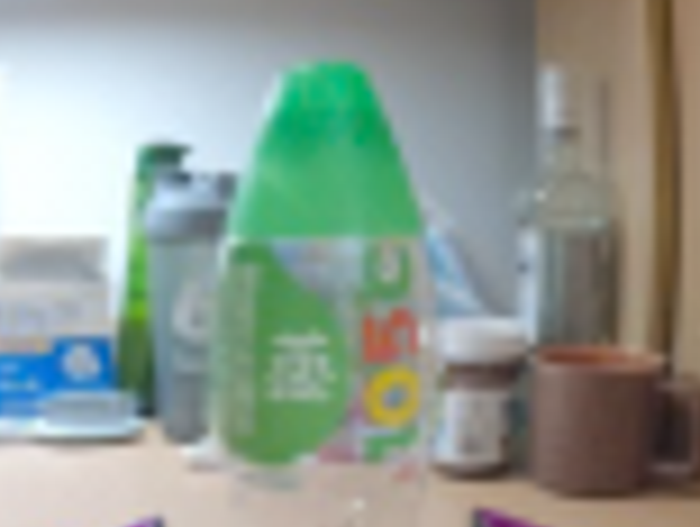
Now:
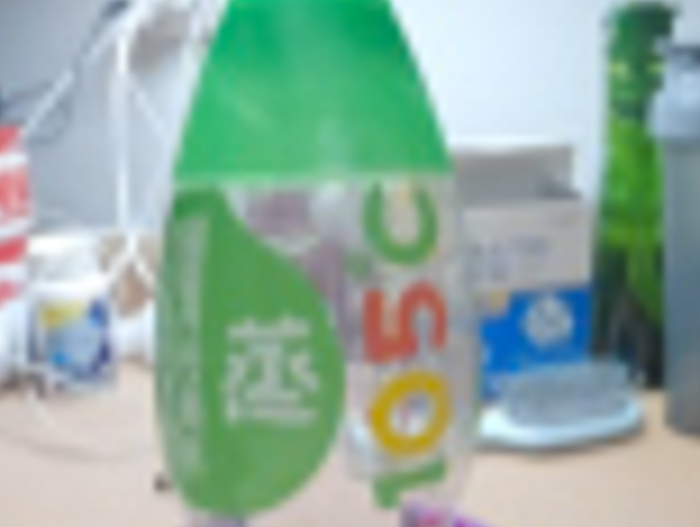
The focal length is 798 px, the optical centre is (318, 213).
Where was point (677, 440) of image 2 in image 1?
[167, 445]
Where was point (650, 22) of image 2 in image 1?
[163, 156]
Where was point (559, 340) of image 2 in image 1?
[90, 375]
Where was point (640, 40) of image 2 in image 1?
[153, 168]
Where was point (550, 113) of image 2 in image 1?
[120, 227]
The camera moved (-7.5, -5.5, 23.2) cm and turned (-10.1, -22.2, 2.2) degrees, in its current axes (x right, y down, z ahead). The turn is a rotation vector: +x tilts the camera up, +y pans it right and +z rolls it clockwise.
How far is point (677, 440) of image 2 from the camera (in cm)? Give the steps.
Match in image 1: (167, 445)
Lens distortion: too large to triangulate
Depth by eye ~ 40.4 cm
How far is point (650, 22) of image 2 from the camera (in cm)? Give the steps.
Match in image 1: (163, 156)
Lens distortion: too large to triangulate
Depth by eye ~ 45.0 cm
